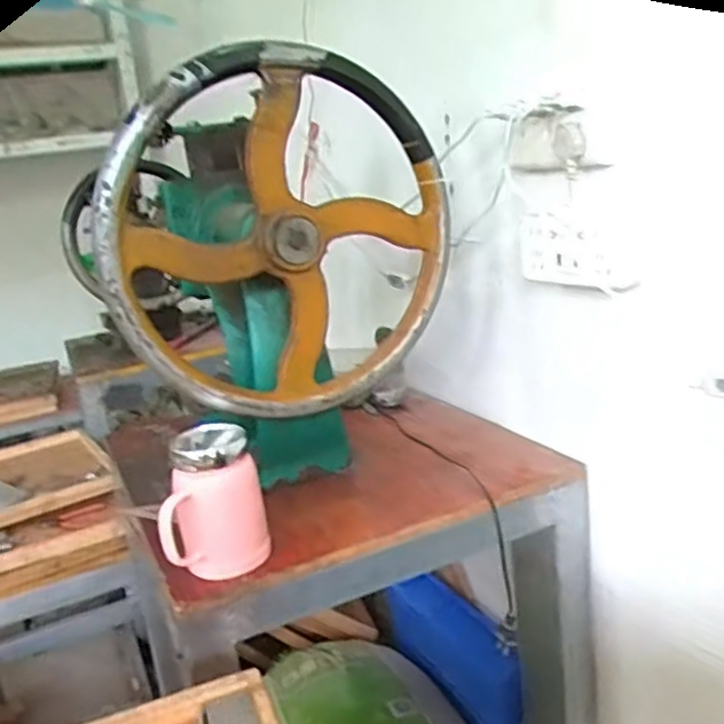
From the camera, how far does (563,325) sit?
0.878 metres

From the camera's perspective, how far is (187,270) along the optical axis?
0.792m

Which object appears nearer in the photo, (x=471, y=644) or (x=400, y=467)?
(x=400, y=467)

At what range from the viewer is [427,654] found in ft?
4.161

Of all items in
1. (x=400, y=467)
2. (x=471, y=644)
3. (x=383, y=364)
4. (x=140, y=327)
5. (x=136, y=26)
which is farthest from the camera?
(x=136, y=26)

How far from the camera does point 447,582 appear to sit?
1256 mm

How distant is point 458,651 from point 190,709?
732 millimetres

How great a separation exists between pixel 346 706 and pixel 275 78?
919 millimetres

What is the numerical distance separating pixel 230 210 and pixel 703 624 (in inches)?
30.48

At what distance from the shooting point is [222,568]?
2.414ft

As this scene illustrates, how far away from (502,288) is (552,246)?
18.4 cm

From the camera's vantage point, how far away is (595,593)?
36.89 inches

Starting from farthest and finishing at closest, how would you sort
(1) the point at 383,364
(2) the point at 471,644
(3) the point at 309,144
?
(3) the point at 309,144 → (2) the point at 471,644 → (1) the point at 383,364

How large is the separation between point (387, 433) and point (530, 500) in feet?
0.845

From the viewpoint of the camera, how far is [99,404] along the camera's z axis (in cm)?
174.6

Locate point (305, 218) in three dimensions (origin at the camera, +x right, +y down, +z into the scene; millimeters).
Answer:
(-61, -154, 777)

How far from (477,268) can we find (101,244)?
0.512m

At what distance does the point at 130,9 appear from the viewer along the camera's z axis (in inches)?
99.76

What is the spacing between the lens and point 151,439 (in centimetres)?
116.8

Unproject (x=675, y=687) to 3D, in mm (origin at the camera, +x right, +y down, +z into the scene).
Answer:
(354, 368, 820)

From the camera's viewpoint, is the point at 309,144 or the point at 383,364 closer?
the point at 383,364

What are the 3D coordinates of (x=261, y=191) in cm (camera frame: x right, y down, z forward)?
(-10.6, -17.9, 76.6)
